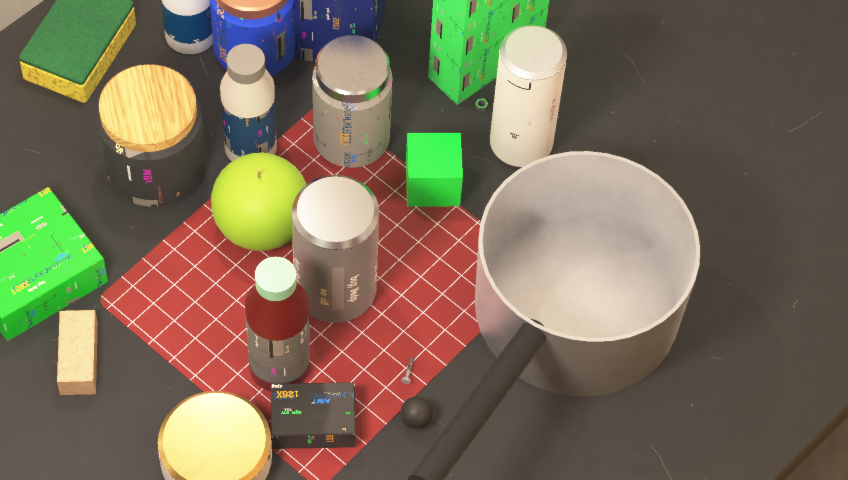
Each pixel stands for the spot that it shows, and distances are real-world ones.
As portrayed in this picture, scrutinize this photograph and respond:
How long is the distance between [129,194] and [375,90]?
22.1 cm

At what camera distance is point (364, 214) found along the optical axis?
1.631m

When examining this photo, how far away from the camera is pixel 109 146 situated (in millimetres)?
1711

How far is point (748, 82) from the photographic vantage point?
6.098ft

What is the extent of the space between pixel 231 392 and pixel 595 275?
12.14 inches

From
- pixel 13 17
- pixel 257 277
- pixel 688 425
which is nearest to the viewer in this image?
pixel 257 277

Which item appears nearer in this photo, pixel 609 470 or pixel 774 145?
pixel 609 470

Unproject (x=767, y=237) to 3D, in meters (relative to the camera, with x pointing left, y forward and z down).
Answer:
(-0.282, 1.779, -0.002)

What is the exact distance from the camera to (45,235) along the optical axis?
1709 millimetres

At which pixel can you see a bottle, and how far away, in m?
(277,325), 1.599 m

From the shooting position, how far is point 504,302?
64.06 inches

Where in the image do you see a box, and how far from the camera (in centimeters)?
(43, 263), 169.6 centimeters

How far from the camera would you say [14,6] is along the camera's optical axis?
2718 mm

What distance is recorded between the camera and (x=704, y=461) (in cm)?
167.2

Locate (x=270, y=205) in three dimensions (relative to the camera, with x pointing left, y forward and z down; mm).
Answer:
(120, 1697, -27)

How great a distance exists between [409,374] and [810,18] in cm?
50.2

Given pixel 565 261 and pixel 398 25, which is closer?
pixel 565 261

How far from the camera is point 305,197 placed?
5.370ft

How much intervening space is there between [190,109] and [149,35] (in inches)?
6.95
